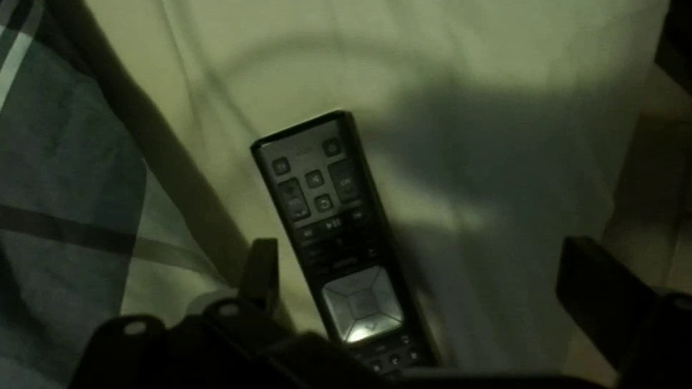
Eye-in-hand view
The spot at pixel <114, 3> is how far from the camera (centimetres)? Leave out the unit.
27.2

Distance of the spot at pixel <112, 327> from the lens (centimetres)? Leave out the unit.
10.5

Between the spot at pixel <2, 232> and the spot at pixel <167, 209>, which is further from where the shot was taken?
spot at pixel <167, 209>

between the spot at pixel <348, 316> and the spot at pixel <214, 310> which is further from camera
spot at pixel <348, 316>

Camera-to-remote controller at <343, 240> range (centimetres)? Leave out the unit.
25.6

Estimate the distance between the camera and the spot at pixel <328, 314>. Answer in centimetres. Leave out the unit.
26.0

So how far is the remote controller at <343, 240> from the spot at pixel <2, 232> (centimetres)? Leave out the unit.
14.2

